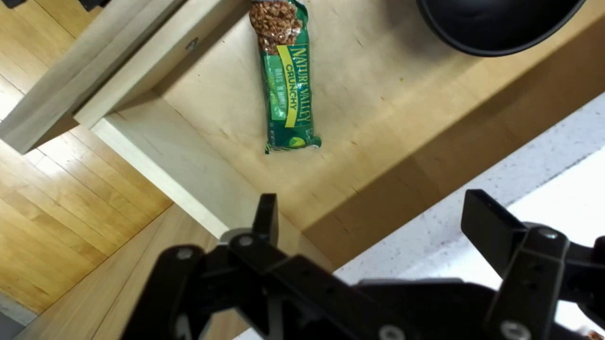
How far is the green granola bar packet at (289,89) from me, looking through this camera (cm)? 27.9cm.
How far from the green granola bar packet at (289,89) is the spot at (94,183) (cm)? 105.5cm.
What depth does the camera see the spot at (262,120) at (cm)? 31.5cm.
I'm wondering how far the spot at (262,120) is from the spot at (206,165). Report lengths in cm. 6.5cm.
